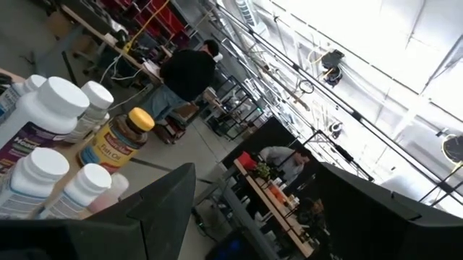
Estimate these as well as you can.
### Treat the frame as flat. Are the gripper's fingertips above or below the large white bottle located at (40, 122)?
below

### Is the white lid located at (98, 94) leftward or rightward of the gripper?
left

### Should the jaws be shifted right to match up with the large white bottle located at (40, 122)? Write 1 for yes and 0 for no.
0

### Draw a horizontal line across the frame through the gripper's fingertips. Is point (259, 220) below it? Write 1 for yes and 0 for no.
1

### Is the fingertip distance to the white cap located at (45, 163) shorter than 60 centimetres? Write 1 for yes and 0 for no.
1

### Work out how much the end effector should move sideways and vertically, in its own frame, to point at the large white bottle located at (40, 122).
22.9 centimetres left; 2.7 centimetres down

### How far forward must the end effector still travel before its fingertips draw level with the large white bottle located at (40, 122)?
15.4 centimetres

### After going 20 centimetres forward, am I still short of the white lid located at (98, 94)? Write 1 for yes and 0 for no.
1

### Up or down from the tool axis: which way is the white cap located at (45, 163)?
down

